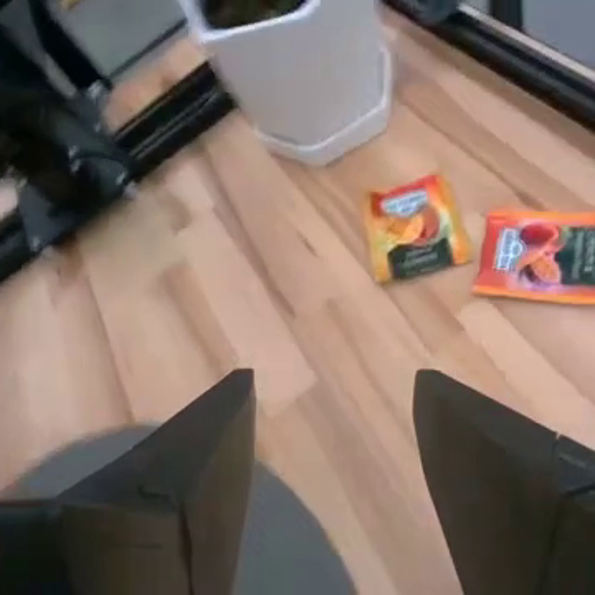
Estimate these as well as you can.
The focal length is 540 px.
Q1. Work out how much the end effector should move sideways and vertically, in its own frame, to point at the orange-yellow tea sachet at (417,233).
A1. 3.1 in to the right, 1.3 in down

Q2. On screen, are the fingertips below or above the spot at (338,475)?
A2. Above

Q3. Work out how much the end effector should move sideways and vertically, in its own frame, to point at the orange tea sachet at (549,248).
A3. 6.0 in to the right, 1.2 in down

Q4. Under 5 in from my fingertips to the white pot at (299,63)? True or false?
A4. False

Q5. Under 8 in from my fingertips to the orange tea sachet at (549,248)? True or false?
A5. False

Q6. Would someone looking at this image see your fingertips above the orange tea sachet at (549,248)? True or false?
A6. False

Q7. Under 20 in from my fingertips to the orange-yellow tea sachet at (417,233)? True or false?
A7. True

